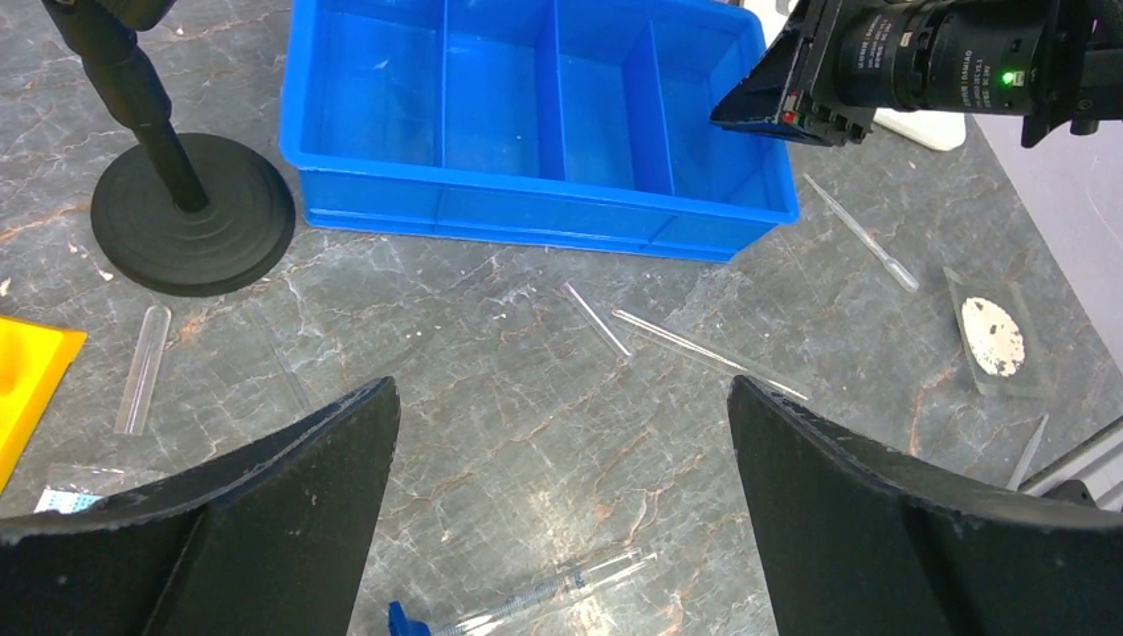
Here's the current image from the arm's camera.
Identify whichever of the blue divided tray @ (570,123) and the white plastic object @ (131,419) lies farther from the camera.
The blue divided tray is farther.
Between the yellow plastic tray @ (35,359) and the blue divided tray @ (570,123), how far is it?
Estimated: 15.1 inches.
